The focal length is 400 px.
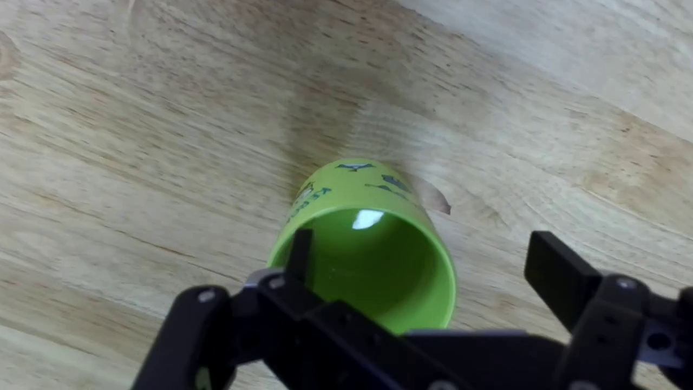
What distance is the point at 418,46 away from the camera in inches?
9.11

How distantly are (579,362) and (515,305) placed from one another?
0.226 meters

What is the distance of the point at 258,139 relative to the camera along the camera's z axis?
9.76 inches

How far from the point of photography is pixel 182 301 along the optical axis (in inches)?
4.16

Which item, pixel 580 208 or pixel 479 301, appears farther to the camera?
pixel 479 301

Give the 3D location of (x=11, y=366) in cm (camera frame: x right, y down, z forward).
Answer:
(-25.6, 12.8, 30.1)

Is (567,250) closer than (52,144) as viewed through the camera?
Yes

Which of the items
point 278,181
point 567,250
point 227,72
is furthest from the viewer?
point 278,181

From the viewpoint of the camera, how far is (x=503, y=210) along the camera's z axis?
0.262 meters

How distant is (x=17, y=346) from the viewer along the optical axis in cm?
29.6

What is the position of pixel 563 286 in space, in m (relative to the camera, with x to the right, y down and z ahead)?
(0.072, 0.030, 0.133)

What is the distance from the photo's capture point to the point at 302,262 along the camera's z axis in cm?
13.0

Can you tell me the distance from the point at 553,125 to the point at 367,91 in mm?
117

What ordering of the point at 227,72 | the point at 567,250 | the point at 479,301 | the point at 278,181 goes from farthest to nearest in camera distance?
1. the point at 479,301
2. the point at 278,181
3. the point at 227,72
4. the point at 567,250

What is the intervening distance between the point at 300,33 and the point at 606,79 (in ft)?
0.601

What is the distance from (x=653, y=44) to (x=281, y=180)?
0.770 ft

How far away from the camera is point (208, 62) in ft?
0.769

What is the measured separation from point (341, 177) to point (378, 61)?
78 mm

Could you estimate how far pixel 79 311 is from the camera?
0.940ft

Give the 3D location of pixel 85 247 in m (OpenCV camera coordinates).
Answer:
(-0.179, 0.034, 0.271)

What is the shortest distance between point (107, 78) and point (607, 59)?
11.65 inches

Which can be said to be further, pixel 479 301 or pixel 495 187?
pixel 479 301

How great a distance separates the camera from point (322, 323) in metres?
0.090
